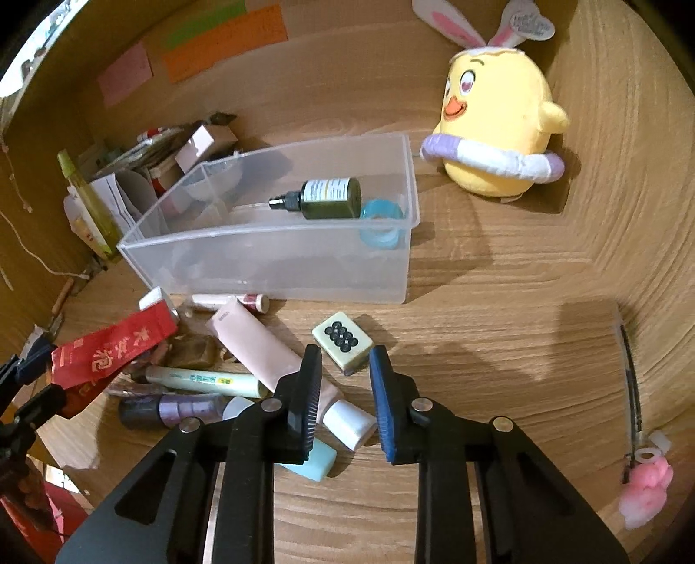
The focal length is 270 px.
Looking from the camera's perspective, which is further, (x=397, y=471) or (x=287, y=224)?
(x=287, y=224)

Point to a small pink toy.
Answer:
[647, 490]

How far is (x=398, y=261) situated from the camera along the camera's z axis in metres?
0.158

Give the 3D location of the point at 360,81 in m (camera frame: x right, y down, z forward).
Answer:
(0.025, -0.280, 0.283)

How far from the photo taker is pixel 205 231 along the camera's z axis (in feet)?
0.535

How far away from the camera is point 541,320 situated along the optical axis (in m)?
0.156

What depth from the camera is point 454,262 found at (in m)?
0.209

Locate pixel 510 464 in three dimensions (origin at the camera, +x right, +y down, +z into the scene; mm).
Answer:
(43, 45, 48)

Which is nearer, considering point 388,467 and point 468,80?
point 388,467

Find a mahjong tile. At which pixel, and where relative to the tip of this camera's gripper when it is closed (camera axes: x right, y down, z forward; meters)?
(342,341), offset (-0.001, -0.005, 0.031)

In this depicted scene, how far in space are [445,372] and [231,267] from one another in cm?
16.4

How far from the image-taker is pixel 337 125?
337 millimetres

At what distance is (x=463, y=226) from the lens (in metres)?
0.238

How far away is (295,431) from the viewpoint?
0.235 ft

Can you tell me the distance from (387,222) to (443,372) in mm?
95

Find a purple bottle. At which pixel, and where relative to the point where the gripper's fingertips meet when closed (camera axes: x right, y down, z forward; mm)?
(173,410), offset (-109, 42, 5)

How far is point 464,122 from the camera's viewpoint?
0.656 feet

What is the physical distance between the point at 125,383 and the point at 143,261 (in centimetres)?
11.3

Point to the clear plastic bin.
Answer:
[278,260]

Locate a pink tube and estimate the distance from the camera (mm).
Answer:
(265, 347), 162 mm

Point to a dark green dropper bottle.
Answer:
(326, 198)

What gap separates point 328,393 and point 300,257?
84 mm

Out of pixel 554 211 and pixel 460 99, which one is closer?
pixel 460 99
